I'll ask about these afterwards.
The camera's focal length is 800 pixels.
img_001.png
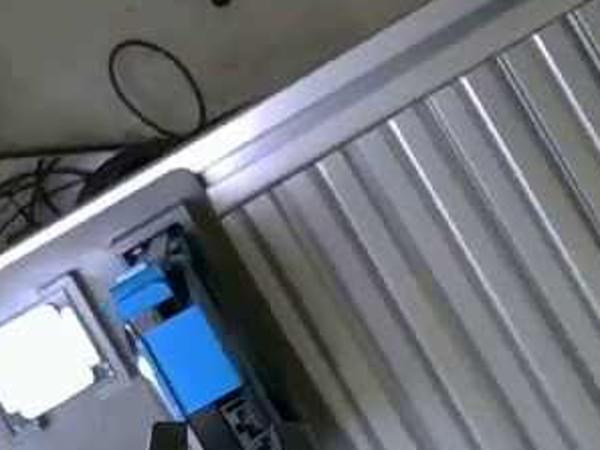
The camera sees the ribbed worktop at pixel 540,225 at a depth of 15.8 in.
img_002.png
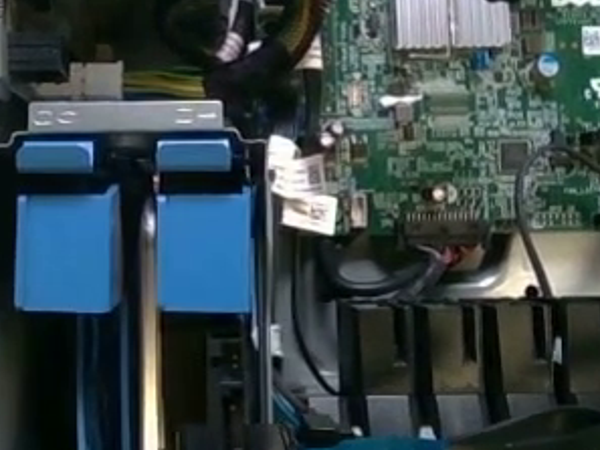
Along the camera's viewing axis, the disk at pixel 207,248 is 7.0 in out.
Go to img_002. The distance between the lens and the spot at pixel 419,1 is 12.4 in.
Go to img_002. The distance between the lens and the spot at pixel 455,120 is 12.8 in.
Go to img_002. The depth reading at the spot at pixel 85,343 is 7.8 in.
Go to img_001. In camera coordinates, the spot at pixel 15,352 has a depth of 13.8 in.
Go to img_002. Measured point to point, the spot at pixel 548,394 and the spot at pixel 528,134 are 4.6 in apart.
